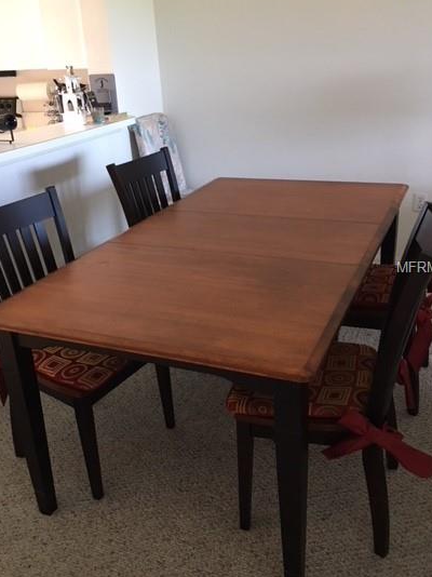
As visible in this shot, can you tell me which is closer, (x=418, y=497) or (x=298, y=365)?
(x=298, y=365)

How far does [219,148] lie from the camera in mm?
3774

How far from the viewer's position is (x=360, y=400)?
1.57m

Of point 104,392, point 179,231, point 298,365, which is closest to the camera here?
point 298,365

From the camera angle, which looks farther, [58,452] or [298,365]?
[58,452]

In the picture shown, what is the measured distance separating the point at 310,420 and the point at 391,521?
21.7 inches

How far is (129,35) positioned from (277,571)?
9.68 feet

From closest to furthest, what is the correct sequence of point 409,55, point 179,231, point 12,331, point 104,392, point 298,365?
point 298,365, point 12,331, point 104,392, point 179,231, point 409,55

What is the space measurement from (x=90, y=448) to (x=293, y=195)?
4.37ft

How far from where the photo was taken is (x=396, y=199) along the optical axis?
7.76ft

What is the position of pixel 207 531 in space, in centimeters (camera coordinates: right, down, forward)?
(-3, 74, 180)

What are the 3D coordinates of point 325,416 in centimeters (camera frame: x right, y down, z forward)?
(28, 33, 150)

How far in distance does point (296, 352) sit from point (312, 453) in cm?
95

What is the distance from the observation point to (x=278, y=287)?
63.6 inches

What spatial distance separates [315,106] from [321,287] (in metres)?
2.14

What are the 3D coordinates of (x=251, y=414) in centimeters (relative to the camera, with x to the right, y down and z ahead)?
(9, 33, 156)

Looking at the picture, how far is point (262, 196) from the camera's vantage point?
8.22ft

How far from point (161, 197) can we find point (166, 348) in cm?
139

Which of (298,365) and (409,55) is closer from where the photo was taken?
(298,365)

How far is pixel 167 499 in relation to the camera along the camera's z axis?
1.93m

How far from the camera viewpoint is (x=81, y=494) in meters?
1.96

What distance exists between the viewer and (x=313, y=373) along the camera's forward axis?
121 centimetres

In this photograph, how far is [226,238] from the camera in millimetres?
2026
